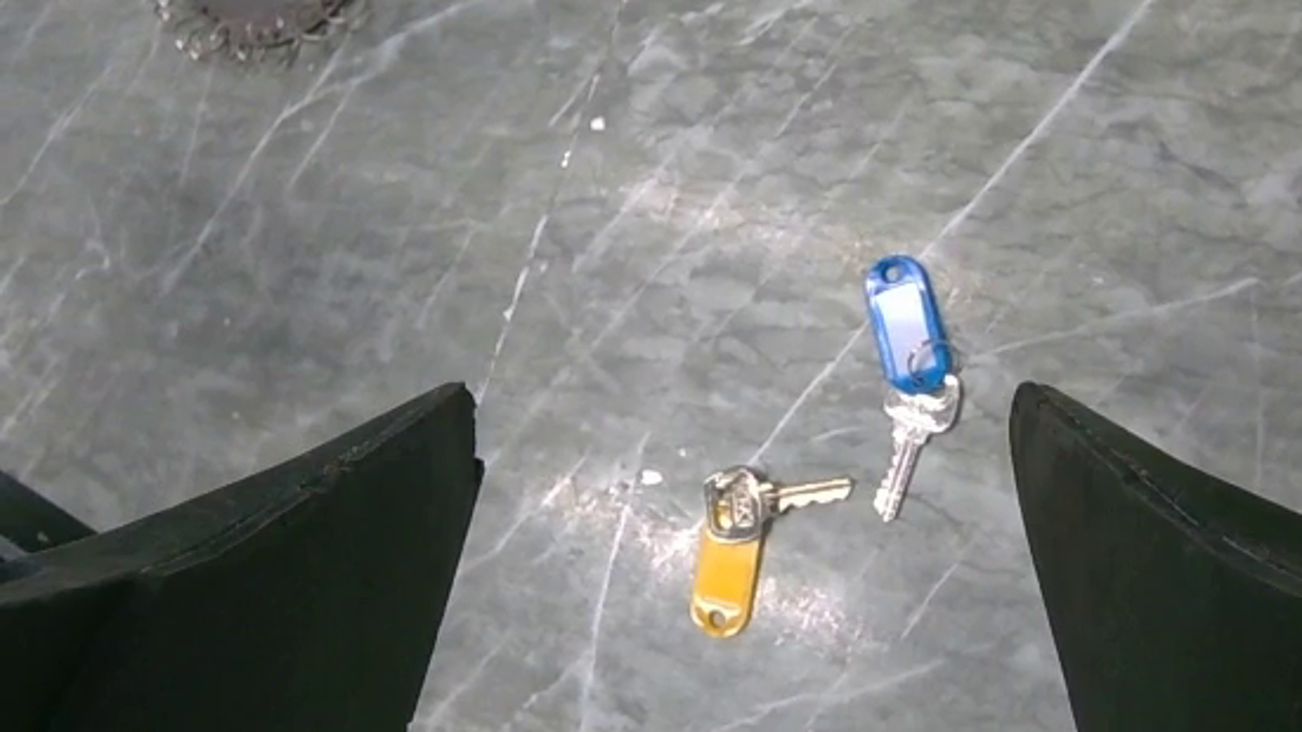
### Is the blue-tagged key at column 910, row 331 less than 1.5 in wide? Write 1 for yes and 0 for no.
1

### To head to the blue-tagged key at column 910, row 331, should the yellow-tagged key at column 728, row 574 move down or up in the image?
Up.

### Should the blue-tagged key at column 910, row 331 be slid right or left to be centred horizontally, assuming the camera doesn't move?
Left.

